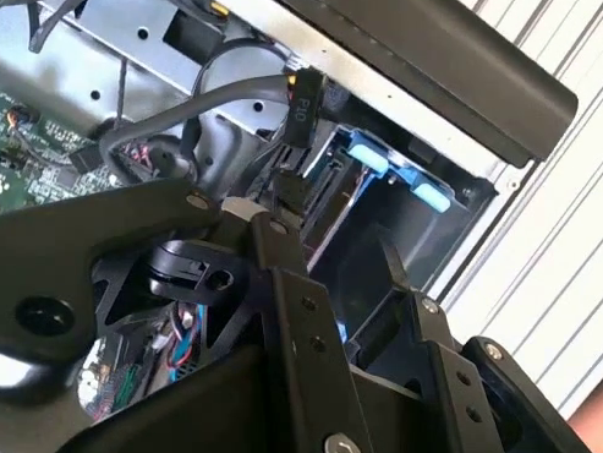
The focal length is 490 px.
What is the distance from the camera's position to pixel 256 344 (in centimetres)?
8.6

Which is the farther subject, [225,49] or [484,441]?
[225,49]

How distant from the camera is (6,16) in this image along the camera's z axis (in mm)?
298

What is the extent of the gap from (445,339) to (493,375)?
1.3 cm

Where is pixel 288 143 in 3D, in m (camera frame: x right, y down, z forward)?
(-0.004, -0.025, 0.150)

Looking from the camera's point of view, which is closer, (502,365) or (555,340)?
(502,365)

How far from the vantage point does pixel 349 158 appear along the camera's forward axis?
0.199 m

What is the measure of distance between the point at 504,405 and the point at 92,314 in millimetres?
85

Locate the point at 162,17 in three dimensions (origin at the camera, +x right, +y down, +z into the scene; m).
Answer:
(-0.064, -0.095, 0.224)

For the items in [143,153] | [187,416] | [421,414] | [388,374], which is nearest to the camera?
[187,416]

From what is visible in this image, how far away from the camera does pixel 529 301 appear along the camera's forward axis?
39.7cm

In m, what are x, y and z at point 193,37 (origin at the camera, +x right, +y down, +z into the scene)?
(-0.050, -0.088, 0.229)

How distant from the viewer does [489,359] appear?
110 mm

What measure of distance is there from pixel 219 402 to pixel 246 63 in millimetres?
192

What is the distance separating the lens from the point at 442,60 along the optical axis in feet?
0.566

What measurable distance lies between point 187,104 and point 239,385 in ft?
0.341

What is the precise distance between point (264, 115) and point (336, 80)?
76 millimetres

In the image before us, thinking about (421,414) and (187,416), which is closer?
(187,416)

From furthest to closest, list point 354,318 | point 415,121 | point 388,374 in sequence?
point 415,121, point 354,318, point 388,374

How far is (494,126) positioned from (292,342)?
5.45 inches

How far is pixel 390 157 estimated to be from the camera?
203 millimetres

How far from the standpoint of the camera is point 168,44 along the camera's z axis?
22.8 cm

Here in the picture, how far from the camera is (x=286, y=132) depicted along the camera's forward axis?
14.9cm
